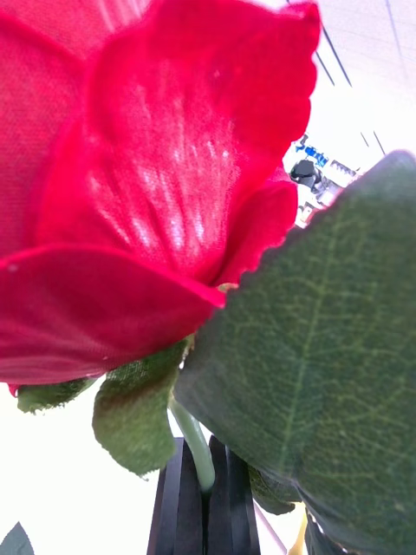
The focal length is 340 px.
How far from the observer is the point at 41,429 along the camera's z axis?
0.439 meters

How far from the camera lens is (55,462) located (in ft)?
1.365

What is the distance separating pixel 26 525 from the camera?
1.139 ft

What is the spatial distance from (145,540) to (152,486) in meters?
0.070

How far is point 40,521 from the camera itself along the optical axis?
357 mm

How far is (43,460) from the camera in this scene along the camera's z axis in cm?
41.0

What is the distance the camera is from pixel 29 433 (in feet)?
1.403

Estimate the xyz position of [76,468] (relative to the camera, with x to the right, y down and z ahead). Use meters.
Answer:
(-0.164, 0.242, 0.426)

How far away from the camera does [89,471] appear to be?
43.3cm

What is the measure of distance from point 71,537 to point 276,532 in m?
0.317

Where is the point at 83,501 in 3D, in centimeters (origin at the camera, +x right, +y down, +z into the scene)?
(-14.5, 26.6, 39.9)

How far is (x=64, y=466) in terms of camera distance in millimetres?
419

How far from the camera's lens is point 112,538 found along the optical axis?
38.5cm

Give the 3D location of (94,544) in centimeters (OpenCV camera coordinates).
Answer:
(-12.2, 29.3, 36.9)
